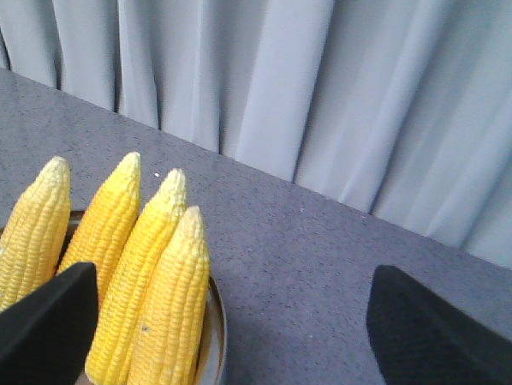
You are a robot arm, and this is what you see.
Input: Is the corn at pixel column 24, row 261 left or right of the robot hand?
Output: Left, judging by the image.
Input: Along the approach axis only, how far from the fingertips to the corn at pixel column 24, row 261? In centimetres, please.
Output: Approximately 19 centimetres.
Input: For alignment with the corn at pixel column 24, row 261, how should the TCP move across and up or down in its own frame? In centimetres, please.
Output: The gripper should go 16 centimetres to the left and 10 centimetres down.
